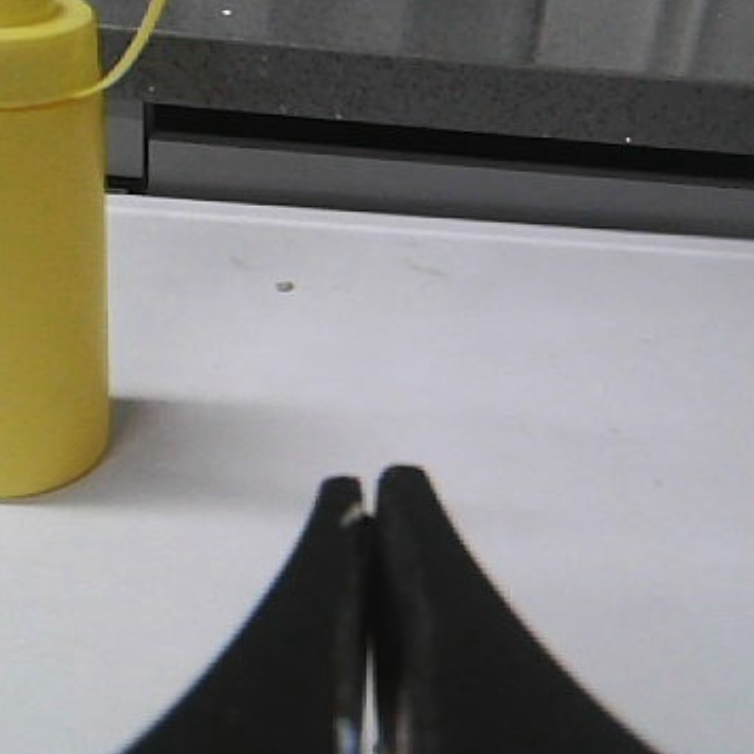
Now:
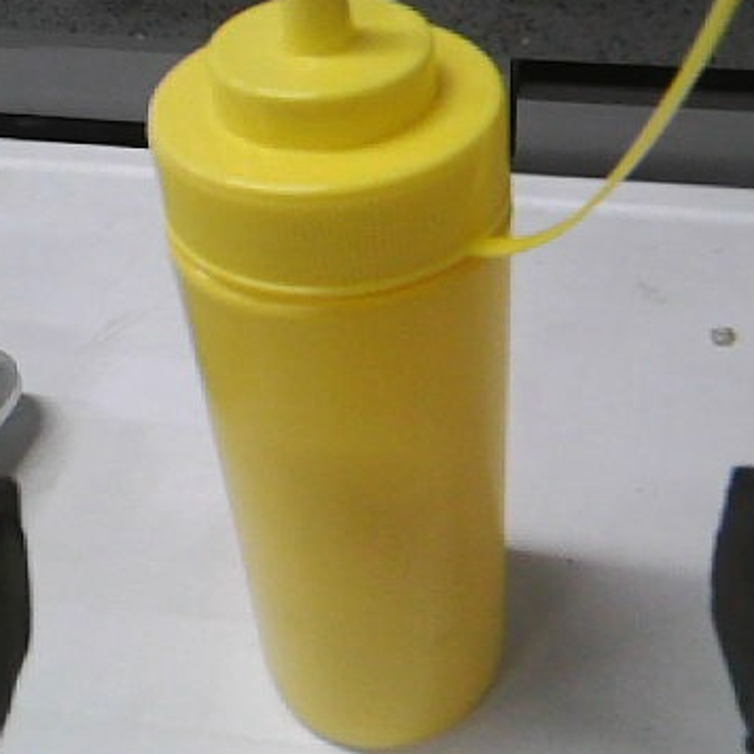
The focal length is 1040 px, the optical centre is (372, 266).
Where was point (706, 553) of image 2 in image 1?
[257, 393]
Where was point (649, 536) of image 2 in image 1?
[220, 388]
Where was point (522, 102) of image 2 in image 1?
[153, 142]
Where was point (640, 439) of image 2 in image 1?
[221, 340]
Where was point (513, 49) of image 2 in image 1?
[143, 94]
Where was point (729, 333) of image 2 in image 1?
[289, 285]
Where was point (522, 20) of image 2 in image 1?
[148, 72]
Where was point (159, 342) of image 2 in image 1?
out of view
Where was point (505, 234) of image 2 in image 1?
[92, 89]
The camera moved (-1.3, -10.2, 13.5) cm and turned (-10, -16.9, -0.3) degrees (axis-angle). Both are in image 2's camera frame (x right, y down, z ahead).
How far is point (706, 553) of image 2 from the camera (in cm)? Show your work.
In image 1: (257, 393)
Lens distortion: small
Without the rotation = (257, 393) rotated by (10, 16.9, 0.3) degrees = (567, 210)
Disparity in y = 210 - 553 = -343 px
Pixels from centre = 210 - 266 = -56 px
Depth = (focal length * move down - pixels from centre * move ahead) / disparity = (1040 * (-10.2) - (-56) * 13.5) / (-343) = (-10608 - (-756)) / (-343) = -9852 / (-343) = 28.7 cm
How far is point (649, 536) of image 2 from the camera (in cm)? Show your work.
In image 1: (220, 388)
Lens distortion: small
Without the rotation = (220, 388) rotated by (10, 16.9, 0.3) degrees = (530, 205)
Disparity in y = 205 - 536 = -331 px
Pixels from centre = 205 - 266 = -61 px
Depth = (focal length * move down - pixels from centre * move ahead) / disparity = (1040 * (-10.2) - (-61) * 13.5) / (-331) = (-10608 - (-823.5)) / (-331) = -9784.5 / (-331) = 29.6 cm
